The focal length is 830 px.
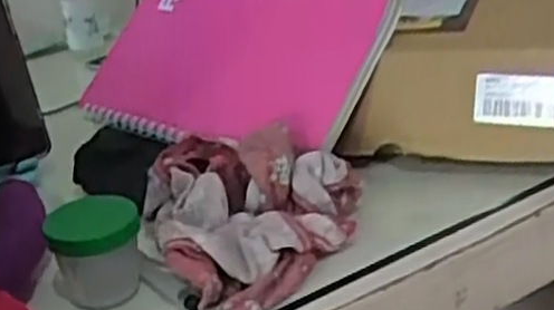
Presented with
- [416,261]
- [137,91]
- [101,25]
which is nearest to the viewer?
[416,261]

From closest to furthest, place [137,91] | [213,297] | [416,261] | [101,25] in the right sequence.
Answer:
[213,297]
[416,261]
[137,91]
[101,25]

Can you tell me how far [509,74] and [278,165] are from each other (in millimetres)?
156

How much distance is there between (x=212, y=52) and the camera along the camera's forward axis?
0.684m

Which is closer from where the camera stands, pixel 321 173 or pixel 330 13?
pixel 321 173

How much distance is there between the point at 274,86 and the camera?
2.413 feet

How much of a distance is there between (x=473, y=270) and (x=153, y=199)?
0.633 feet

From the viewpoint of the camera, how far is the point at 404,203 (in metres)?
0.511

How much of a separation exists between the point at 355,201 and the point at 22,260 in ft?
0.667

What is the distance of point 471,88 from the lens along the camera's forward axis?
53.7cm

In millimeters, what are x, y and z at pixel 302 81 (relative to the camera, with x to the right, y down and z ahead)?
(22, -65, 736)

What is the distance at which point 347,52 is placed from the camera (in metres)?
0.722

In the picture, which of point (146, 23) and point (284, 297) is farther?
point (146, 23)

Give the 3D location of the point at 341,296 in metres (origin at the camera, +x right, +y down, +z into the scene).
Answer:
(0.033, 0.074, 0.439)

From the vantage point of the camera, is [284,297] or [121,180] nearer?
[284,297]

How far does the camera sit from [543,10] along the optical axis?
0.715 metres

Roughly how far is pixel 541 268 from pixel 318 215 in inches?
5.95

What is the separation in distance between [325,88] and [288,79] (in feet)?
0.148

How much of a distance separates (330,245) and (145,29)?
10.47 inches

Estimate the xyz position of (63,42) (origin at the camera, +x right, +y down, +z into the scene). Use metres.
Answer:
(-0.244, -0.128, 0.938)

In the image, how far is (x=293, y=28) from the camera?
628mm

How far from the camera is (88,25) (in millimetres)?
926

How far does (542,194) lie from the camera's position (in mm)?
515
